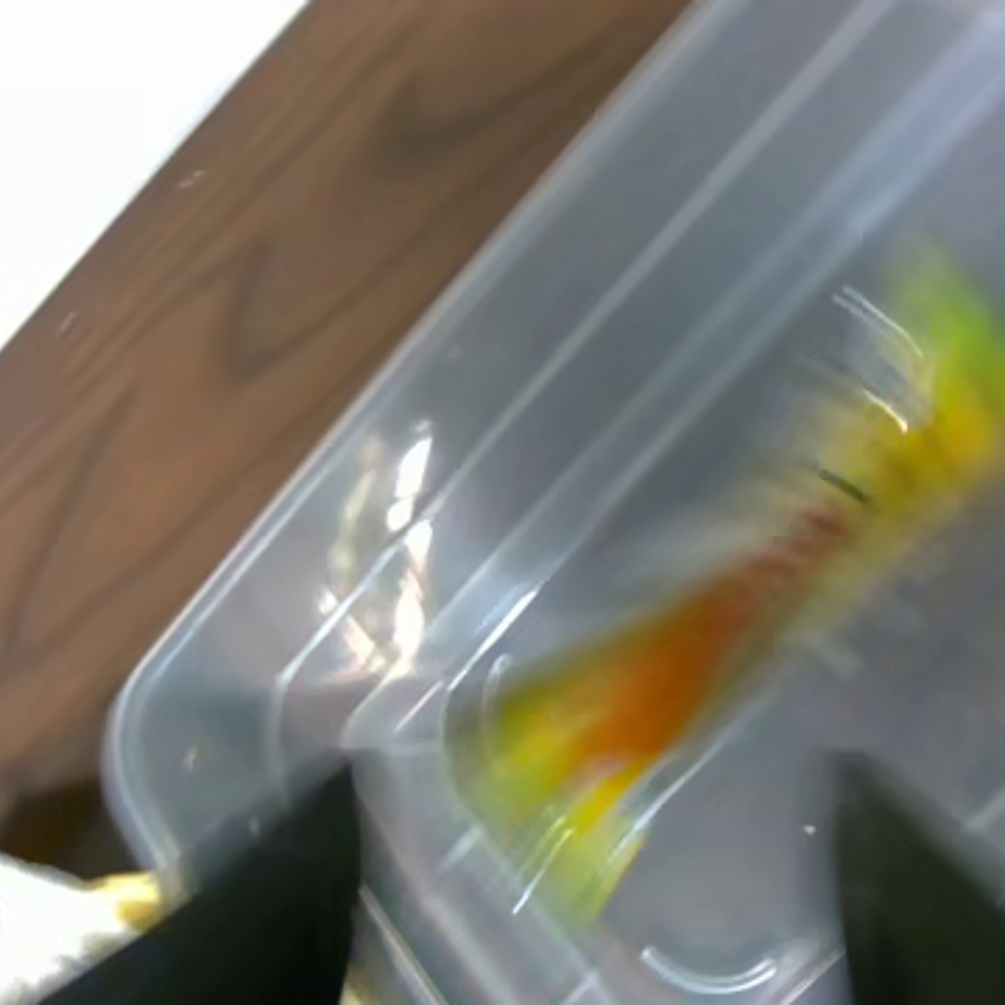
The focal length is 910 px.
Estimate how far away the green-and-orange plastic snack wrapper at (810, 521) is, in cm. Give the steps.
True size ≈ 17.8 cm
Edge pixels: (506, 846), (1001, 319)
Size in the image = √((1001 - 506)² + (846 - 319)²) = 723 px
Distance from the camera = focal length × true size / size in the image = 910 × 17.8 / 723 = 22.4 cm
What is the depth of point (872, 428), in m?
0.22
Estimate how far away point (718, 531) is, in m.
0.23
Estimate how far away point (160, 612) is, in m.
0.29
